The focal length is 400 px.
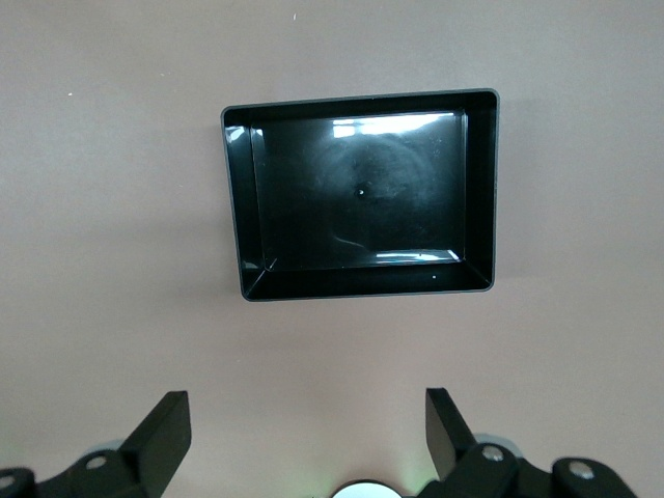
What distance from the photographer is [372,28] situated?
1.722 ft

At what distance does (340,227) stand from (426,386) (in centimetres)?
29.5

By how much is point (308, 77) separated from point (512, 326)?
47.4 cm

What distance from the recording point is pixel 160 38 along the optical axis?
0.540 m

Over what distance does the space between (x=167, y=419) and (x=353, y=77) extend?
50.9cm

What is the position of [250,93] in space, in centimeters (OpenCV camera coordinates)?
(-11.6, -21.7, 55.3)

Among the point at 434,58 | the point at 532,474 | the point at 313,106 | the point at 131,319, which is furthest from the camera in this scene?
the point at 131,319

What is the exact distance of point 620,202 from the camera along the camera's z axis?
0.563m

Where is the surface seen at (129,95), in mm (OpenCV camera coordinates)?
(-289, -218, 560)

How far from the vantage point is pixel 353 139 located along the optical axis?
0.561m

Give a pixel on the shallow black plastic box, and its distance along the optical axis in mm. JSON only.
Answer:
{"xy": [361, 192], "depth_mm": 579}

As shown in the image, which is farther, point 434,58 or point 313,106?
point 434,58

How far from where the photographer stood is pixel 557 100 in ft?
1.755

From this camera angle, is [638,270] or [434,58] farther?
[638,270]

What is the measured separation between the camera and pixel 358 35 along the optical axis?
0.528 meters

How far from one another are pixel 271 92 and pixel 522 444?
0.684 meters

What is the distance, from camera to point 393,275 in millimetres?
573

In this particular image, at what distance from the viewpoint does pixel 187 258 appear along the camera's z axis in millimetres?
616
